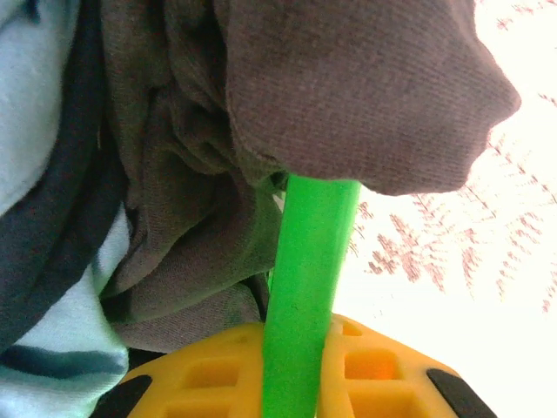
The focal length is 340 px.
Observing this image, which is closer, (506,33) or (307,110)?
(307,110)

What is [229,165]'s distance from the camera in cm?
8.4

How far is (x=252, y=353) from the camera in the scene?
71mm

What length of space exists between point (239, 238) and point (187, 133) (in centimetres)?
3.0

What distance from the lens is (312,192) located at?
70mm

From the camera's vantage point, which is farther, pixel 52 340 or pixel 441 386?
pixel 52 340

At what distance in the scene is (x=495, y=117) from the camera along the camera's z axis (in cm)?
6.7

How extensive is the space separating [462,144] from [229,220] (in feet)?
0.194

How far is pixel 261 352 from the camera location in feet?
0.243

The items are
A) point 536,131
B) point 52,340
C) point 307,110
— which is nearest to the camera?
point 307,110

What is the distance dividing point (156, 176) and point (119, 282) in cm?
3.6

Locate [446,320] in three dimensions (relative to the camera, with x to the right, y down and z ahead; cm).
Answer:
(8.0, 5.4, 16.3)

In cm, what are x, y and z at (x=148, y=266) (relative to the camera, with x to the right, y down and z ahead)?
(-3.7, 1.6, 9.5)

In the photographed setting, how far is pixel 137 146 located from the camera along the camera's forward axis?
83mm

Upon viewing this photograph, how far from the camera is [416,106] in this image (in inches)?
2.34

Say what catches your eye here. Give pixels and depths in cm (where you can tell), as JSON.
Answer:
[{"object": "light blue t-shirt", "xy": [35, 104]}, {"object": "dark grey t-shirt", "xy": [348, 96], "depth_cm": 5.7}, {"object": "basket", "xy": [305, 287], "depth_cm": 7.3}]

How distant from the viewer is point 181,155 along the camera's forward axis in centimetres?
8.4

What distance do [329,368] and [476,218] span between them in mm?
126
